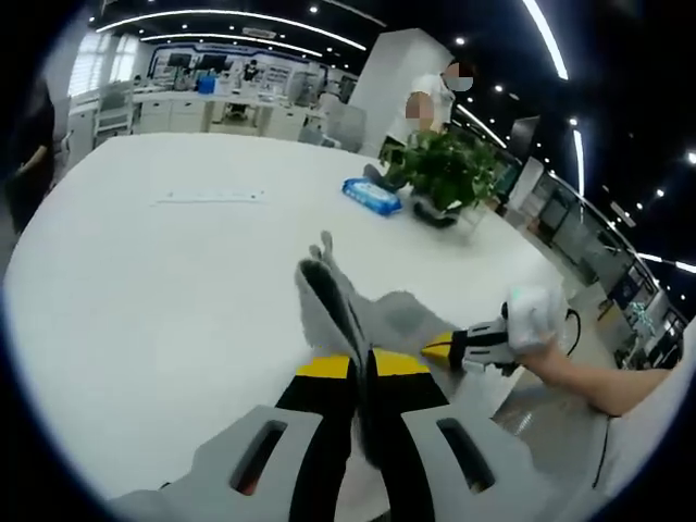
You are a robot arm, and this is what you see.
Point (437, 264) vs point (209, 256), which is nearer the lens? Point (209, 256)
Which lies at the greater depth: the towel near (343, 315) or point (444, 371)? Point (444, 371)
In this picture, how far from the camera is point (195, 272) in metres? ~0.267 m
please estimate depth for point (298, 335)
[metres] ~0.265 m
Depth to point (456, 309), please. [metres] ~0.422 m
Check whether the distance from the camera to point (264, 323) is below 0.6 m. Yes
